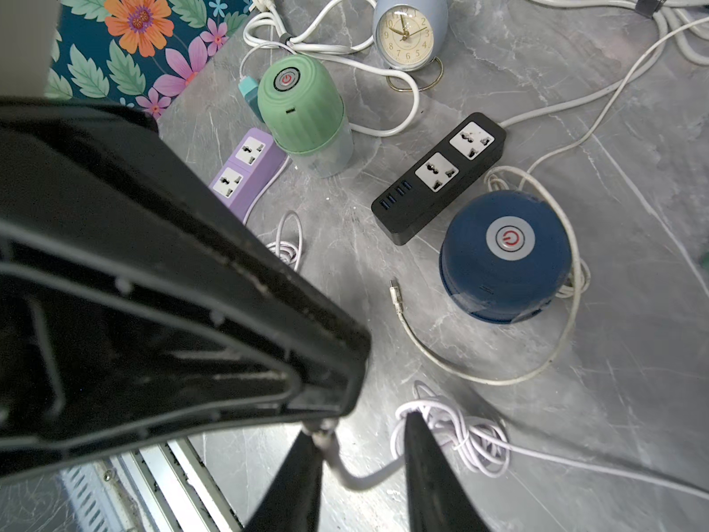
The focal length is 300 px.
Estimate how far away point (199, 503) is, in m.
0.307
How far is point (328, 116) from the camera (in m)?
0.311
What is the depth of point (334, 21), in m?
0.480
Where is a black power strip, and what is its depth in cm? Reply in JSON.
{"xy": [468, 150], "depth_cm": 31.8}
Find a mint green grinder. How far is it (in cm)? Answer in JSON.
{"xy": [299, 100], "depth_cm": 29.0}
